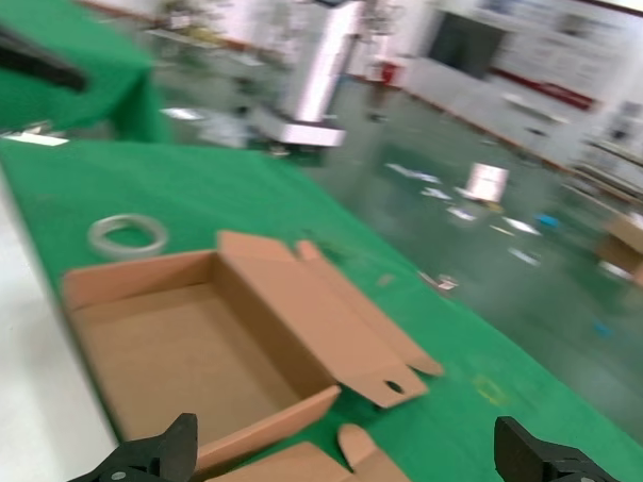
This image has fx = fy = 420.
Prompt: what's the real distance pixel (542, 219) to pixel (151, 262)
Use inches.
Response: roughly 170.7 inches

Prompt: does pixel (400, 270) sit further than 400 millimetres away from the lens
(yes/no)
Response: yes

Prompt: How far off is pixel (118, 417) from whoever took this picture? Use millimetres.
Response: roughly 350 millimetres

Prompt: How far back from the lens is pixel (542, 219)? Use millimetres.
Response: roughly 4096 millimetres

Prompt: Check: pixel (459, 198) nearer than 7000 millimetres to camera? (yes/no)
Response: yes

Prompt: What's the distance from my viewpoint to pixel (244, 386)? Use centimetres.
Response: roughly 43.4 centimetres

